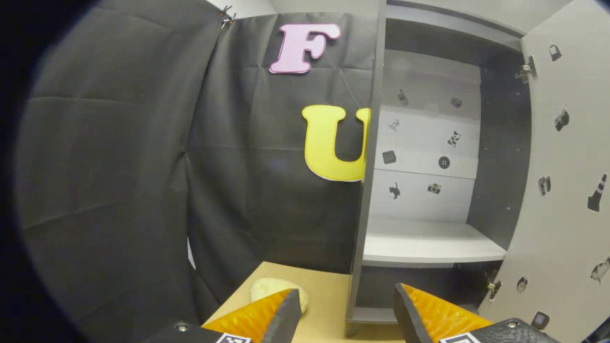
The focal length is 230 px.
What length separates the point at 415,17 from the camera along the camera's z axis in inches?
13.67

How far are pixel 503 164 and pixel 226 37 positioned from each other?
128.4 centimetres

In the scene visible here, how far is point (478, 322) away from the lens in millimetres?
62

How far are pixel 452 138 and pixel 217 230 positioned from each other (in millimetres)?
1016

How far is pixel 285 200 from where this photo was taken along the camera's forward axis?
0.88 meters

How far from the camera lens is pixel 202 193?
3.067 ft

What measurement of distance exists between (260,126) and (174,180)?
0.45 meters

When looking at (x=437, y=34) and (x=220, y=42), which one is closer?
(x=437, y=34)

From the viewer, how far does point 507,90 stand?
381mm

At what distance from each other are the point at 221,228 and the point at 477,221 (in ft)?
3.28

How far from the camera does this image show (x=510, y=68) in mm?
349

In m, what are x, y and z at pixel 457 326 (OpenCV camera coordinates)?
(0.069, 0.087, 0.065)

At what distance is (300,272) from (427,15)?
3.533 ft

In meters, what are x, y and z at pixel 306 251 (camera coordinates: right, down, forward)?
(-0.002, 0.377, 0.887)

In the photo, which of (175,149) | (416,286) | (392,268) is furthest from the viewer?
(175,149)

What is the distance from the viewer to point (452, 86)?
58.1 cm

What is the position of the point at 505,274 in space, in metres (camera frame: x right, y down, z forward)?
(0.446, 0.272, 0.310)

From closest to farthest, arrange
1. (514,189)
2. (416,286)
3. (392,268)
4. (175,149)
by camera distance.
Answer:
(514,189) → (416,286) → (392,268) → (175,149)

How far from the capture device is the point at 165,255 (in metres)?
0.77

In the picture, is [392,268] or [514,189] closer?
[514,189]

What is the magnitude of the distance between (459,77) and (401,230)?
0.61 metres

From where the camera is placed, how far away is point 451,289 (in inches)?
18.97

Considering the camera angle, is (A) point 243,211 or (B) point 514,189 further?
(A) point 243,211
